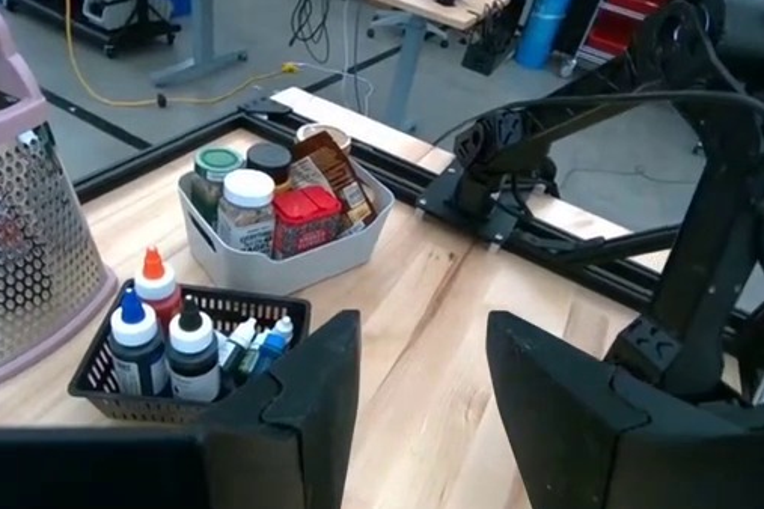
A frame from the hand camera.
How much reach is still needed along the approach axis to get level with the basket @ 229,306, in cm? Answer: 28.7 centimeters
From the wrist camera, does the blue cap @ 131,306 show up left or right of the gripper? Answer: left
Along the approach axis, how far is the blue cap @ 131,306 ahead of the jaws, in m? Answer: 0.191 meters
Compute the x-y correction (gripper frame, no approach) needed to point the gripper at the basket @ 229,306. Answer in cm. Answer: left 14.4 centimeters; down 13.5 centimeters
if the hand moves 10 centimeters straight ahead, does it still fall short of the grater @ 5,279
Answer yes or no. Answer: yes
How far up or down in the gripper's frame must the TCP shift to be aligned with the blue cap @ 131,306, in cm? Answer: down 8.8 centimeters
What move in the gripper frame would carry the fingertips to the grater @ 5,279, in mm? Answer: left 288 millimeters; down 85 millimeters; forward 229 millimeters
